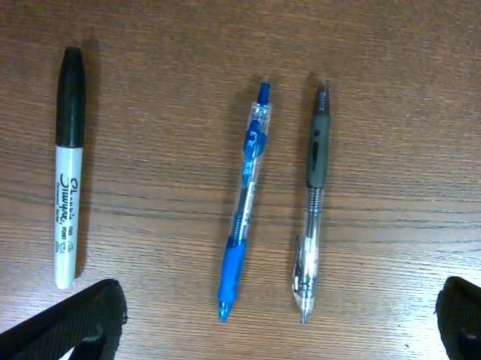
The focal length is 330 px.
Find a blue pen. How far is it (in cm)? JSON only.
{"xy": [261, 108], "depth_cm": 17.1}
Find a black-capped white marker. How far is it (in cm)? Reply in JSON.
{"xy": [71, 88], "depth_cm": 16.4}
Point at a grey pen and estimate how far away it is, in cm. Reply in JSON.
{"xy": [306, 265], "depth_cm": 19.2}
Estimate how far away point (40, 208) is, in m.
0.188
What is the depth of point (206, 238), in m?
0.195
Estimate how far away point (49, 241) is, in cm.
19.3
